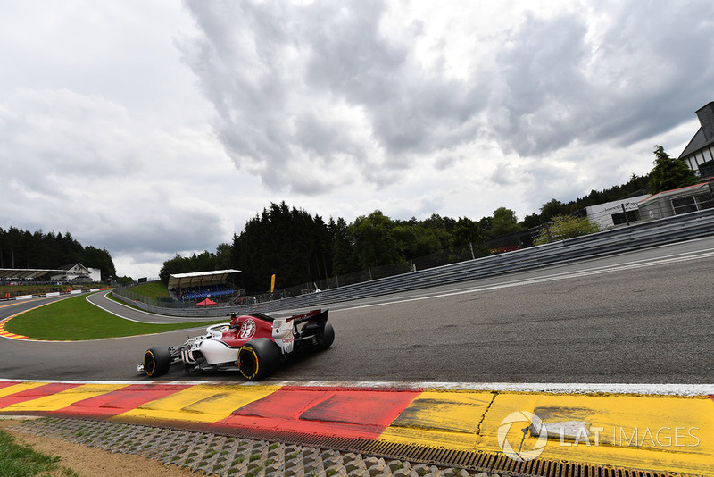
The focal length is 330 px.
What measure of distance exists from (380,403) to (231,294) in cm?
6039

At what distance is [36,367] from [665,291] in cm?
1691

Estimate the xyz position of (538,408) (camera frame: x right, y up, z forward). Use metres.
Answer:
(1.50, -1.40, 2.73)

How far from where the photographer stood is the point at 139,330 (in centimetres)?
2261

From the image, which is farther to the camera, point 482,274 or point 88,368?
point 482,274

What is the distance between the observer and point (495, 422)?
265 centimetres

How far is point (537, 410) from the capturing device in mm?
2695

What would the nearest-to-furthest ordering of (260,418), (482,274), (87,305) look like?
(260,418)
(482,274)
(87,305)

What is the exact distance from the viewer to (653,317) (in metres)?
4.55

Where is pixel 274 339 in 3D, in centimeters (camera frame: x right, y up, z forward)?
(-144, -177, 579)

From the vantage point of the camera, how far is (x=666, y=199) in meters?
22.5

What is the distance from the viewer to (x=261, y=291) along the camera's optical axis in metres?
55.8

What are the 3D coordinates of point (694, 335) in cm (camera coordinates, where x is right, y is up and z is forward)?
(375, -107, 367)

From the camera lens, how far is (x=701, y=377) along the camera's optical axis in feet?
9.08

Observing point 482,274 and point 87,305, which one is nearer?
point 482,274

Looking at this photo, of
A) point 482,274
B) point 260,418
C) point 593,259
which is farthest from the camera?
point 482,274

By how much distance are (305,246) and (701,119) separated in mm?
57953

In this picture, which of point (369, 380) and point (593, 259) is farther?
point (593, 259)

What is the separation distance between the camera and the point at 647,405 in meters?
2.50

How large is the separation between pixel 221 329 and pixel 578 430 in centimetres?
625

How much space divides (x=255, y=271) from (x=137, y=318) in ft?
82.6

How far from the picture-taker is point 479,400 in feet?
10.2

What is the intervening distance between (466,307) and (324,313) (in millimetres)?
3858
